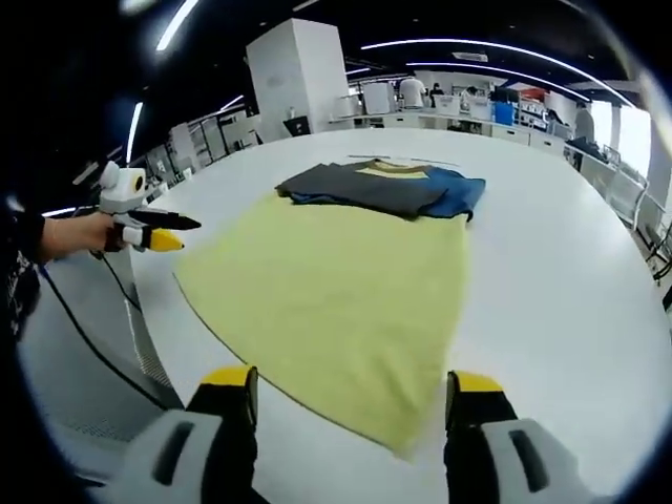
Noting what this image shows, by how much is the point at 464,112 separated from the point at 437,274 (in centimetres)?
251.0

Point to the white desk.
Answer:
(567,263)

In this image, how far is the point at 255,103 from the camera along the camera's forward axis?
97.36 inches

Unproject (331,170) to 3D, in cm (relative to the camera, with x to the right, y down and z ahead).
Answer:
(-3.5, -20.7, 43.3)

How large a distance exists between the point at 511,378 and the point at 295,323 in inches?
6.36

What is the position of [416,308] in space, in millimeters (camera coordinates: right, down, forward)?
(51, 29, 158)

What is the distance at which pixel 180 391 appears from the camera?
124 mm

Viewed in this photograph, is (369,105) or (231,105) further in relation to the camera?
(231,105)

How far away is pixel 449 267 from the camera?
0.597ft

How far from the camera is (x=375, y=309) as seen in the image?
0.539 ft

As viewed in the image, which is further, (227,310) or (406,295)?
(227,310)

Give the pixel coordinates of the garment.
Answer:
[336, 282]

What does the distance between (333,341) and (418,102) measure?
14.884 feet

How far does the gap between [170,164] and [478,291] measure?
638.8 cm

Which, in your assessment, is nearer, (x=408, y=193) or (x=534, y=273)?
(x=534, y=273)

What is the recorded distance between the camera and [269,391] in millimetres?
125

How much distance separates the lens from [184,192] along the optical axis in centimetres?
81.1

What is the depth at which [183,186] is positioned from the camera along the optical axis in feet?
3.299

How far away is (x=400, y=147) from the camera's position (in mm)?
567
